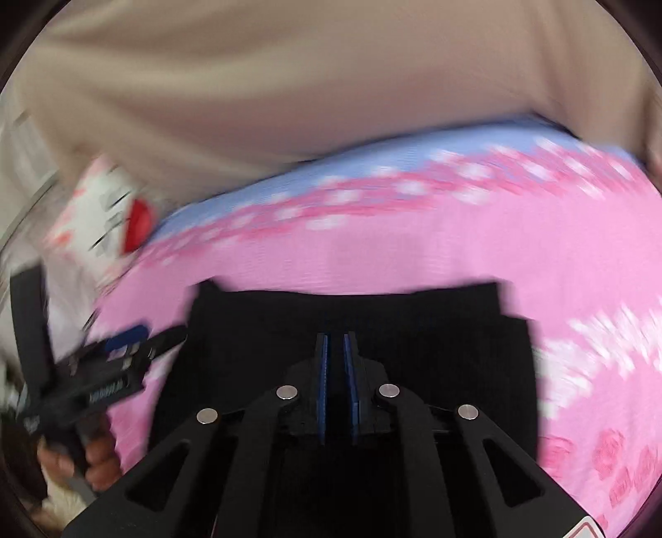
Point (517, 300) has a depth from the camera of 16.4 cm.
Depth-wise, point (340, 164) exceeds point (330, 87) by 13.7 cm.
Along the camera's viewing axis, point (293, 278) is 28.2 cm out.
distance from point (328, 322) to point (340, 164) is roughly 30.4 cm
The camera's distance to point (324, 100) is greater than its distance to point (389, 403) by 22.8 cm.
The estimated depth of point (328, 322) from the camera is 21.6 cm.
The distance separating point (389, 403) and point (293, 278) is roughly 22.1 cm.
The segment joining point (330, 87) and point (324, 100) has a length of 2.7 cm.
